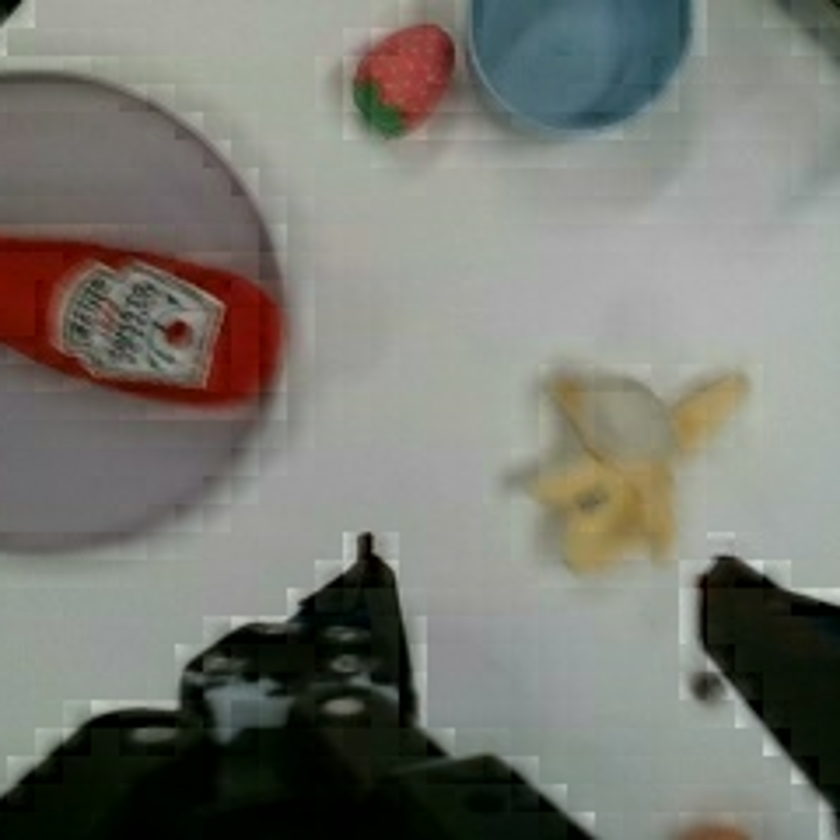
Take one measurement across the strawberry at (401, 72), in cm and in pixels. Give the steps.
True size: about 4.3 cm
Endpoints: (376, 47), (435, 106)
Size in the image = sqrt((435 - 376)^2 + (106 - 47)^2) = 83 px
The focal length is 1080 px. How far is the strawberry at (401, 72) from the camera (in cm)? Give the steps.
Distance = focal length * true size / size in the image = 1080 * 4.3 / 83 = 56.0 cm
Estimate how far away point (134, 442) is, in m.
0.56
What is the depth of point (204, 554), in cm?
56.2
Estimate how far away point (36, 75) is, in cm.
56.6
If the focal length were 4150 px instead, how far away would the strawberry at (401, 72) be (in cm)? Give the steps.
Distance = focal length * true size / size in the image = 4150 * 4.3 / 83 = 215.0 cm
